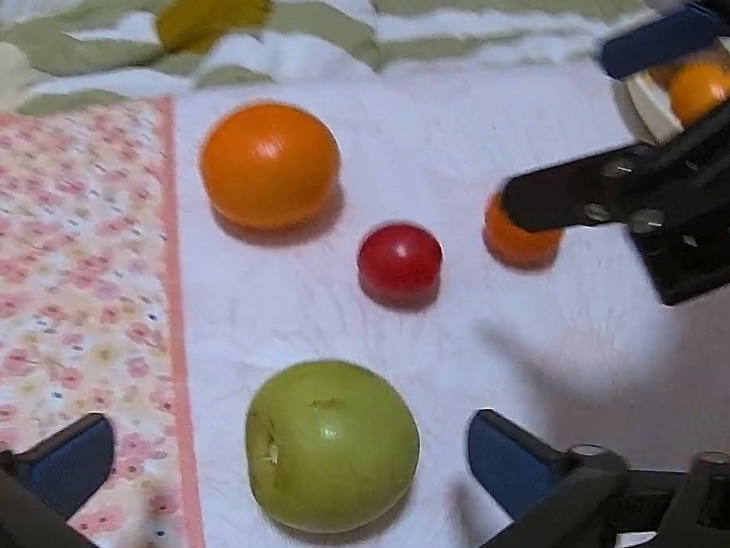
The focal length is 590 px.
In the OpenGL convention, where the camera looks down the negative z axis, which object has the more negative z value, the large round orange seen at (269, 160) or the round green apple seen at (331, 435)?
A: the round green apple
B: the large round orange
B
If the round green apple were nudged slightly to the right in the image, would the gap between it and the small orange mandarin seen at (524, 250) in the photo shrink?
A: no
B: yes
B
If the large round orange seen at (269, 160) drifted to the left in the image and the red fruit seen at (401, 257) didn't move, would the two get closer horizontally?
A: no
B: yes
A
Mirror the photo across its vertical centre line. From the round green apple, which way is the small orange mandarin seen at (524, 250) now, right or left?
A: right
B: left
B
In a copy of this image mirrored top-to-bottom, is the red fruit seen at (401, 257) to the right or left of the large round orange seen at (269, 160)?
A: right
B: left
A
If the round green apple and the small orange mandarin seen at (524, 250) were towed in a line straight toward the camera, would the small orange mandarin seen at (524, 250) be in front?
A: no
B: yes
A
